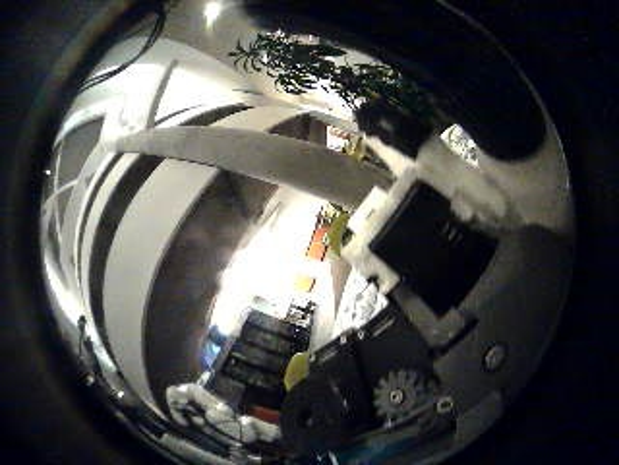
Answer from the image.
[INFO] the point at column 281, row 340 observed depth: 320.6 cm
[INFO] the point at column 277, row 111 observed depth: 298.3 cm
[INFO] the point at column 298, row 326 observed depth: 359.4 cm
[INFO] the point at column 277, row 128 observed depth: 244.2 cm
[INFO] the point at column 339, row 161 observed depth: 149.5 cm
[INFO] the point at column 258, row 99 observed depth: 388.7 cm
